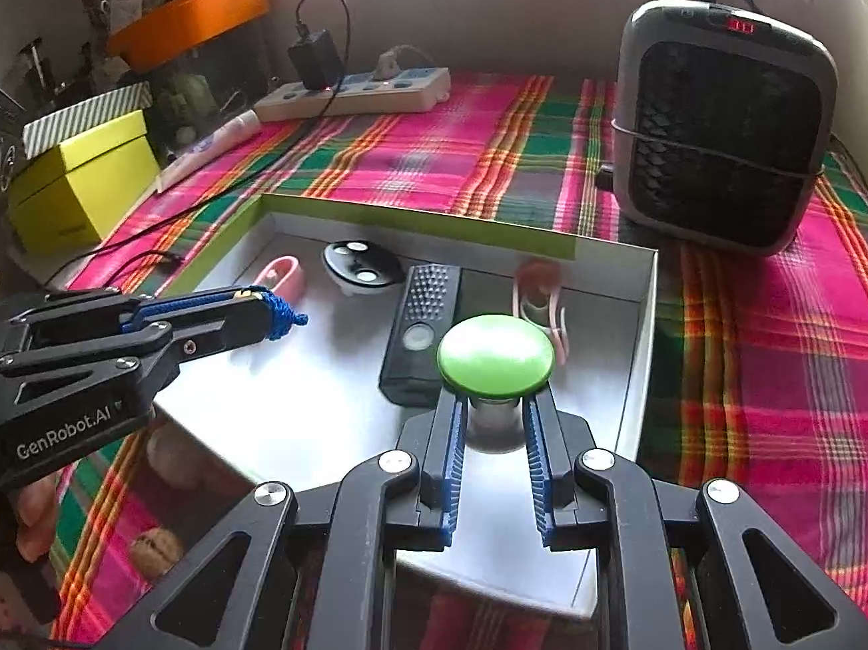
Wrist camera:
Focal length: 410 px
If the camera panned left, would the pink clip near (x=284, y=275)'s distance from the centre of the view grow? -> No
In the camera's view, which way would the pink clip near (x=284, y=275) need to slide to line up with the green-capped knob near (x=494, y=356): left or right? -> Right
